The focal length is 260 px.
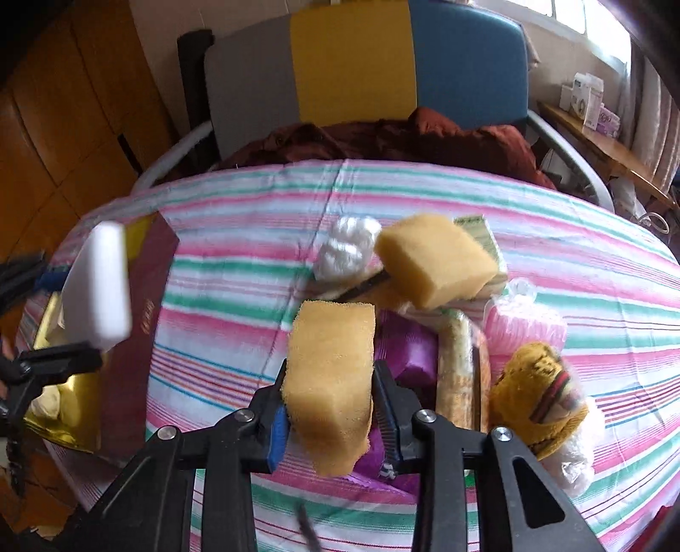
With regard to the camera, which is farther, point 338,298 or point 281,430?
point 338,298

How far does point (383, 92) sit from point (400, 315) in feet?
2.524

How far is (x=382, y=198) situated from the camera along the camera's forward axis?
27.9cm

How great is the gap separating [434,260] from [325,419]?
11.1 centimetres

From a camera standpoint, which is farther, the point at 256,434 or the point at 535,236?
the point at 535,236

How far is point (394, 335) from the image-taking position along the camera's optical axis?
15.7 cm

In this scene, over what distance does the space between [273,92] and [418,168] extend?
27.39 inches

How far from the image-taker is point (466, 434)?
67 millimetres

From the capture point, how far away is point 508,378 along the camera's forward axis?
0.407ft

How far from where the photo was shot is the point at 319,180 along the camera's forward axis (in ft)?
1.031

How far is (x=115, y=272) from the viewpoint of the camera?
0.081m

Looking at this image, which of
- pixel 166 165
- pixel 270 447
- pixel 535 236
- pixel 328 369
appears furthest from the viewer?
pixel 166 165

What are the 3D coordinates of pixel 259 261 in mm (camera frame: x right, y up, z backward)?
(-72, 33, -245)

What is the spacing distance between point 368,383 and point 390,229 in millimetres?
116

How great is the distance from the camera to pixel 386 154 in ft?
1.721

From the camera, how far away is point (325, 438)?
89 millimetres

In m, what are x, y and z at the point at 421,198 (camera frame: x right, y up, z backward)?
(0.100, 0.111, -0.272)

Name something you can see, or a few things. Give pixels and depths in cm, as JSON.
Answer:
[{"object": "carton", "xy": [480, 231], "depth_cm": 19.7}, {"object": "yellow sponge", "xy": [332, 382], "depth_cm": 8.9}, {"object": "brown blanket", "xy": [382, 136], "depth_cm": 55.7}, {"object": "yellow striped plush", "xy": [540, 390], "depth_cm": 10.2}, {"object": "purple packet", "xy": [410, 344], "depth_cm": 14.9}]
